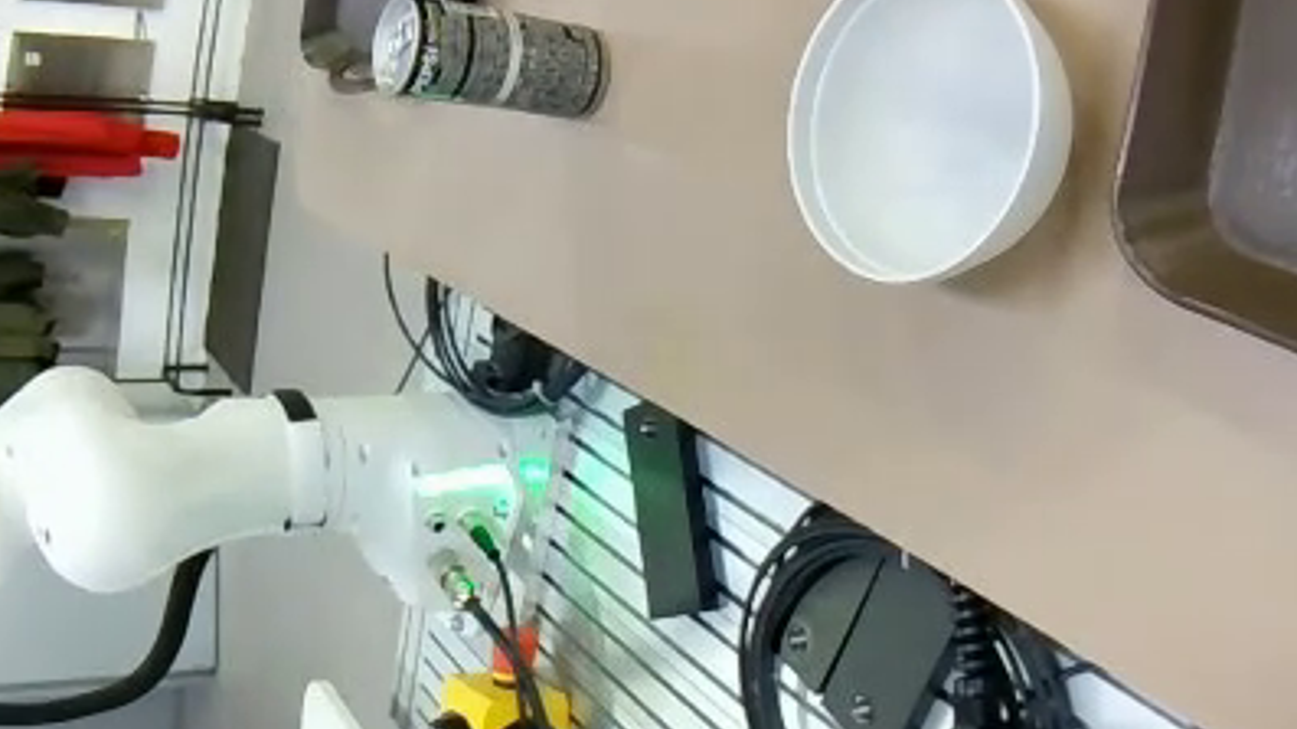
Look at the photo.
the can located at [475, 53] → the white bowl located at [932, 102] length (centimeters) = 25.2
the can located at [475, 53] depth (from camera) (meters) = 0.574
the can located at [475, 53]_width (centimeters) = 5.0
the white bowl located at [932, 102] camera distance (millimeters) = 420
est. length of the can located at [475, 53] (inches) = 4.9
